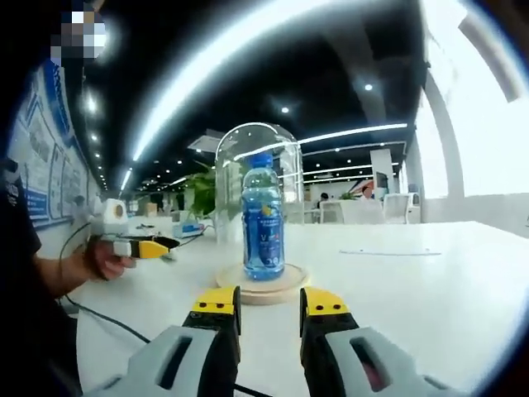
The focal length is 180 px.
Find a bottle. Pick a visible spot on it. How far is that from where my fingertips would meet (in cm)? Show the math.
Where the fingertips would meet: at (285, 275), depth ≈ 12.8 cm
Bottle: at (261, 196), depth ≈ 26.5 cm
Ahead = object depth - fingertip depth = 26.5 - 12.8 = 13.7 cm
Right of the fingertips ≈ -2.6 cm
Down from the fingertips ≈ -6.7 cm
Total distance = √(ahead² + right² + down²) = √(13.7² + (-2.6)² + (-6.7)²) = 15.5 cm
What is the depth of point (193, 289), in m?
0.246
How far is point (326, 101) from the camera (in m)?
2.718
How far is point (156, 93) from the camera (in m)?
2.023
